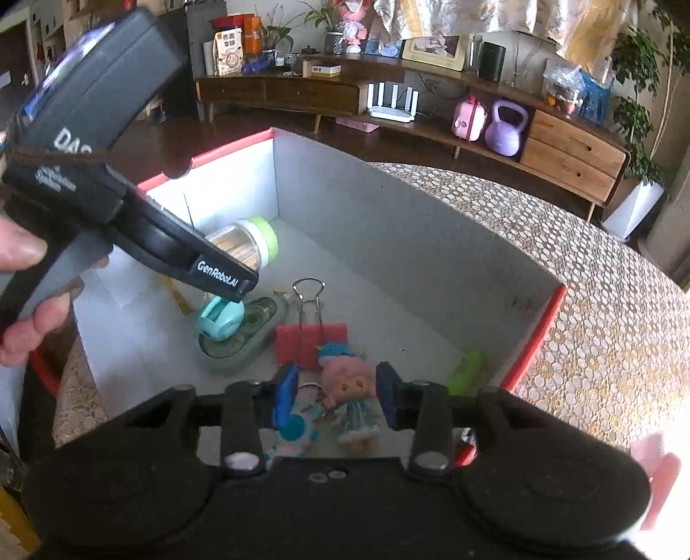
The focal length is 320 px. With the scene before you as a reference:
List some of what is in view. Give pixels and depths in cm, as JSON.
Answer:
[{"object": "box floor", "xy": [388, 302], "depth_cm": 27.7}, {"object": "patterned table", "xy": [604, 280], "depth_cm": 31.4}, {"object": "teal tape dispenser", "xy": [233, 328], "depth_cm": 22.1}, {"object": "red binder clip", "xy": [311, 340], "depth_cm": 22.6}]

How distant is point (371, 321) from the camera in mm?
265

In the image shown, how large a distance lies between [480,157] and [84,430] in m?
1.92

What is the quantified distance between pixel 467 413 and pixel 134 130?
2.84 metres

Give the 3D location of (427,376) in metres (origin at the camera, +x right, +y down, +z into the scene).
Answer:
(0.067, 0.062, 0.231)

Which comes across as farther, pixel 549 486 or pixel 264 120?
pixel 264 120

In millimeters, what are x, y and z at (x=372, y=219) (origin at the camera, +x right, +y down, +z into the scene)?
(26, -59, 250)

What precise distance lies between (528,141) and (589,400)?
1391 mm

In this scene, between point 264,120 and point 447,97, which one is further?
point 264,120

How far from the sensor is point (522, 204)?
40.8 centimetres

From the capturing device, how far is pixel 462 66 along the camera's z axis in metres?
1.26

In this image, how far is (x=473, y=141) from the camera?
1.35 meters

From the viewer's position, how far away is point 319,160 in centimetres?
25.8

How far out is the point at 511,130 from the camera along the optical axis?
3.884ft

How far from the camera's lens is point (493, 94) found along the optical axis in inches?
46.31

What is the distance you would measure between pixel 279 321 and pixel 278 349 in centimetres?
2.6

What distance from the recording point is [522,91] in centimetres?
119.0

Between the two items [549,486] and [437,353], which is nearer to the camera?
[549,486]
